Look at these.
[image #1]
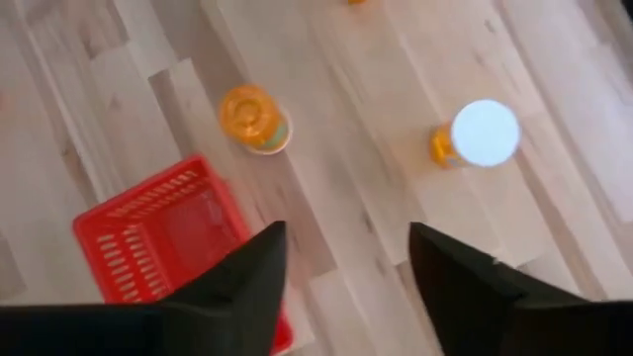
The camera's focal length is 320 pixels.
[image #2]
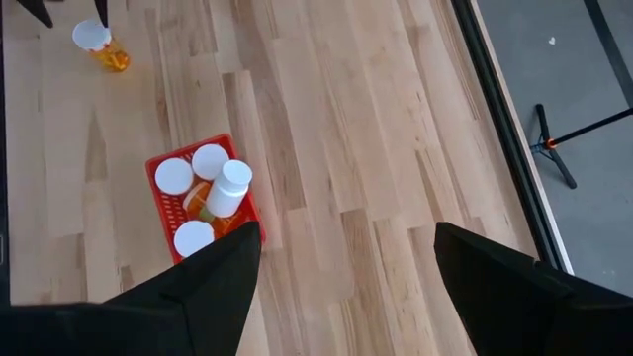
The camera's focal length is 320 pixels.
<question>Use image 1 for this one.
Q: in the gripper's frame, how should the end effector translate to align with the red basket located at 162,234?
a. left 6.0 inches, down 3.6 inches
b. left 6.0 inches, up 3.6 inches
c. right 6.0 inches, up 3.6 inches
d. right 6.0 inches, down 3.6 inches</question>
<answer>a.</answer>
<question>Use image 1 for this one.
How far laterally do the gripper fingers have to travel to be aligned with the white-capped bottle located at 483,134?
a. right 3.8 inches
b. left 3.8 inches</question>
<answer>a.</answer>
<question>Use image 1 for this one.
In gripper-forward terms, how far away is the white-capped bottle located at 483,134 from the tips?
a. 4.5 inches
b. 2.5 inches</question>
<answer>a.</answer>
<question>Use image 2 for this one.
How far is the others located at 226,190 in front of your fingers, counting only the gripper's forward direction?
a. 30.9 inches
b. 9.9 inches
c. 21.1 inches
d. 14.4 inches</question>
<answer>b.</answer>
